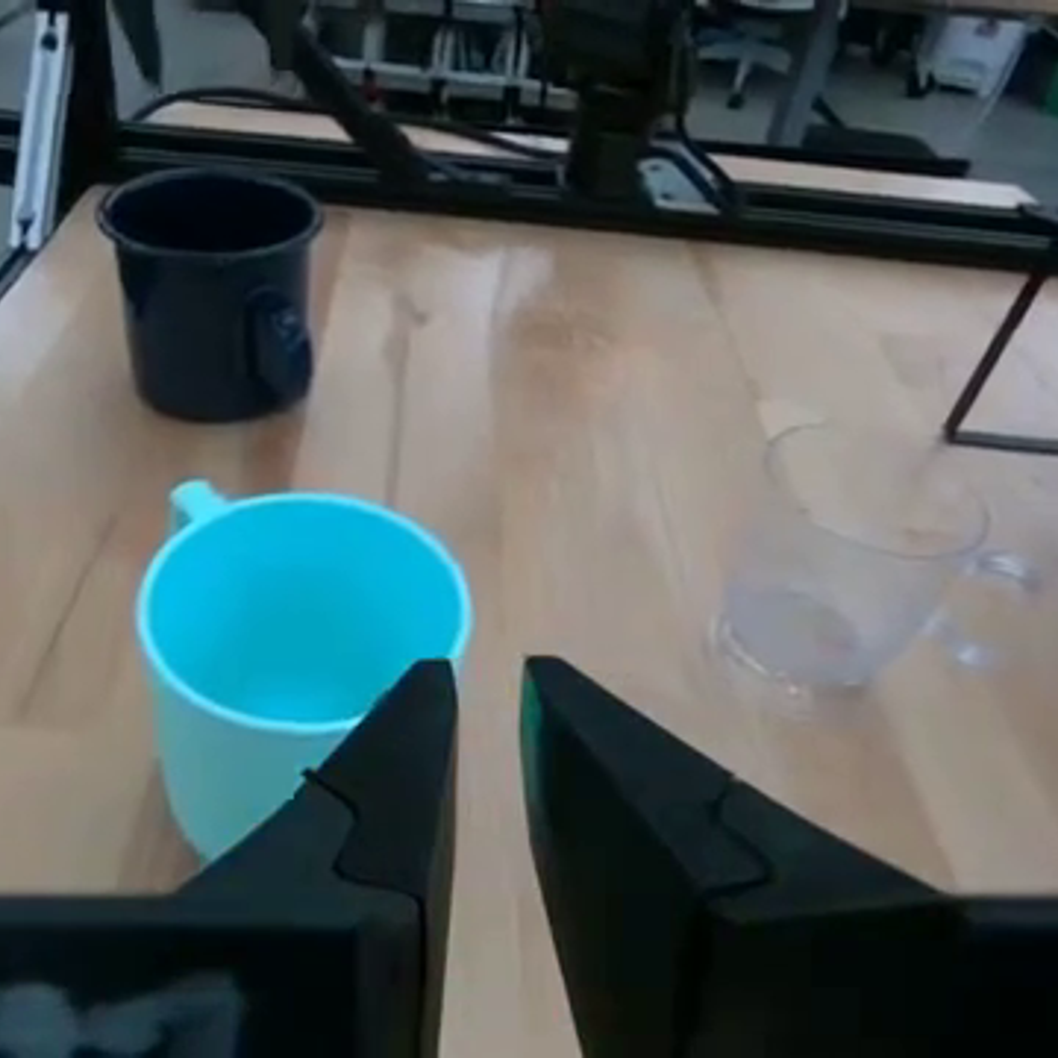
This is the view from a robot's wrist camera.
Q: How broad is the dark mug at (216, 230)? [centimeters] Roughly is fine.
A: around 8 centimeters
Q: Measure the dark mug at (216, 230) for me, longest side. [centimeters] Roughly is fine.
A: around 12 centimeters
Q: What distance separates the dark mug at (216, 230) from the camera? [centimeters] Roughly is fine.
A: around 47 centimeters
